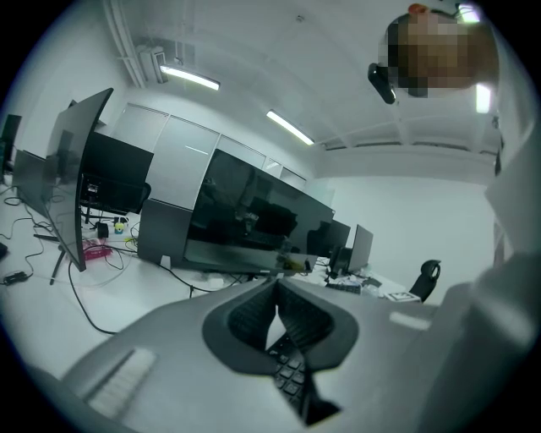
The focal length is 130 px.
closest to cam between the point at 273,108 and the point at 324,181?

point at 273,108

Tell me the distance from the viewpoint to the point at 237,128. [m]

2.71

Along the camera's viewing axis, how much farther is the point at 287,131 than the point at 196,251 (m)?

2.97

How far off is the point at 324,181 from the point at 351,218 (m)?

1.42

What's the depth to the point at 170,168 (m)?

2.15

